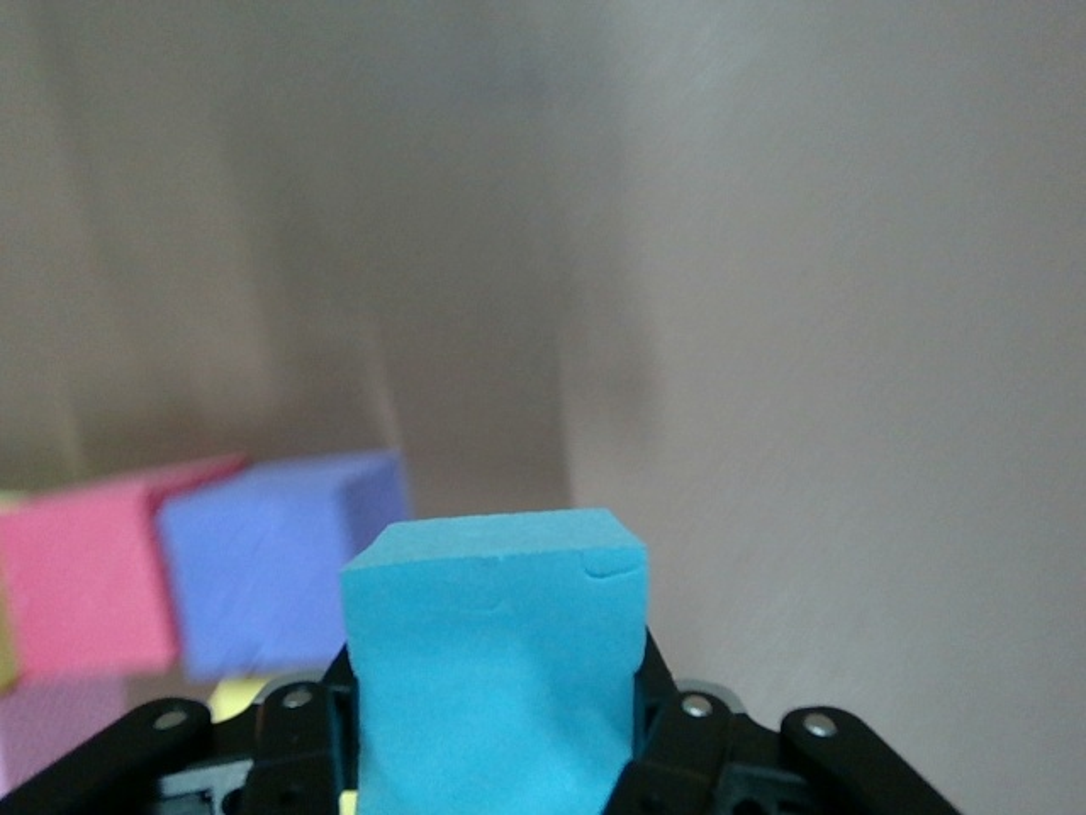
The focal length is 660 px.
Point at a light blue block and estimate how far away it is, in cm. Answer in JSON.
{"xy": [496, 627], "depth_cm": 12.1}
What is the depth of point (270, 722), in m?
0.107
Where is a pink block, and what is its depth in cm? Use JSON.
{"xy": [80, 561], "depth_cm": 21.4}
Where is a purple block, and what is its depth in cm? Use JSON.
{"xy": [258, 544], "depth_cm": 20.6}
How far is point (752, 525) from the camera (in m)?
0.245
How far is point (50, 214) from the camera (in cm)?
27.0
